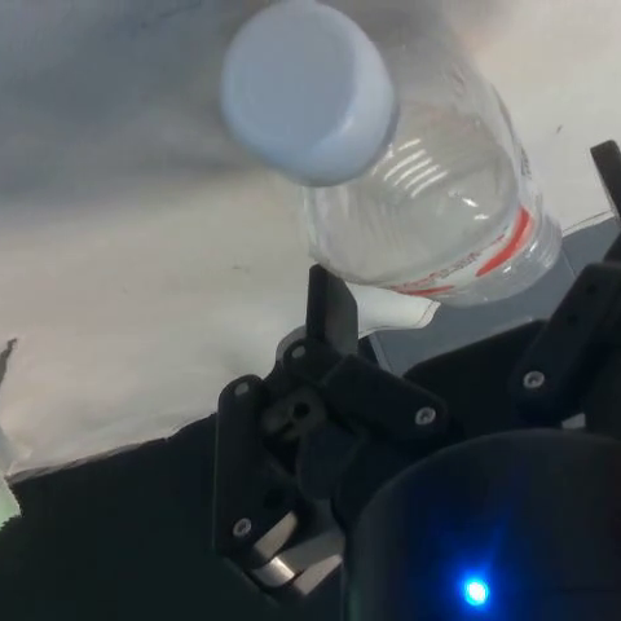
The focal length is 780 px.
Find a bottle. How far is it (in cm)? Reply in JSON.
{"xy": [399, 142], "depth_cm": 17.2}
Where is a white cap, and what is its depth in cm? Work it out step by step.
Position in the image: (307, 83)
Edge pixels: (235, 36), (383, 147)
Apparent size = √((383 - 235)² + (147 - 36)²) = 185 px
Real size ≈ 3.6 cm
Distance = focal length · real size / apparent size = 780 · 3.6 / 185 = 15.2 cm
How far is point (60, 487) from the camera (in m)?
0.903
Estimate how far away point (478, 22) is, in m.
0.229
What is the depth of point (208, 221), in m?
0.301
